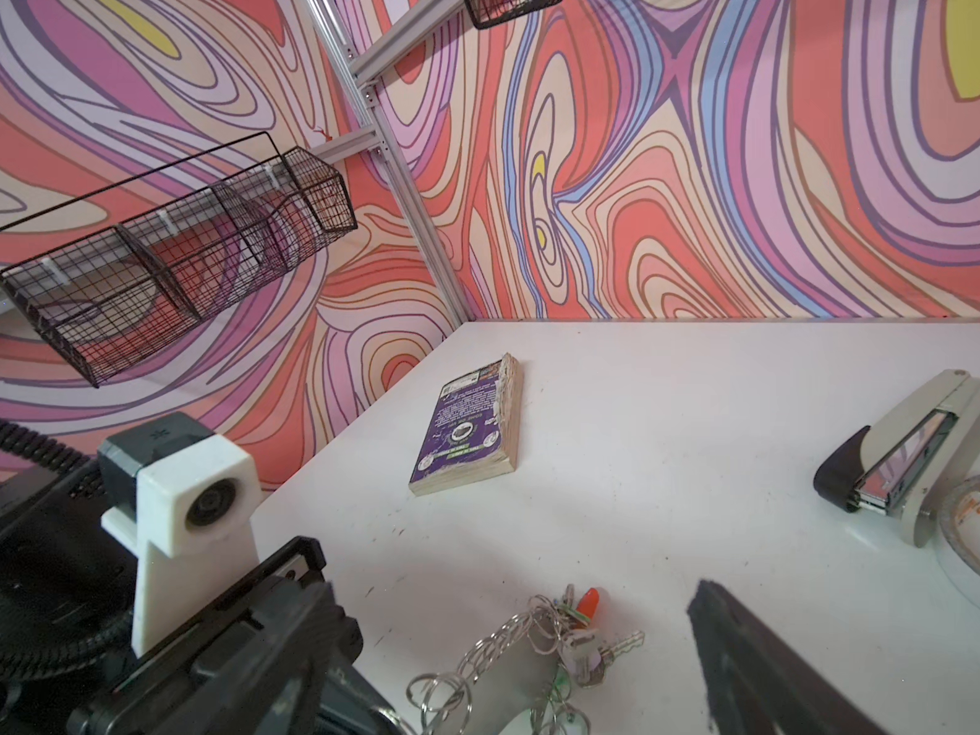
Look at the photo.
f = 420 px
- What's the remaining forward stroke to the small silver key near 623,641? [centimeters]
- 11.5 centimeters forward.
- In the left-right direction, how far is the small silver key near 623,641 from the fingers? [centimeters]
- That's 8.2 centimeters right.
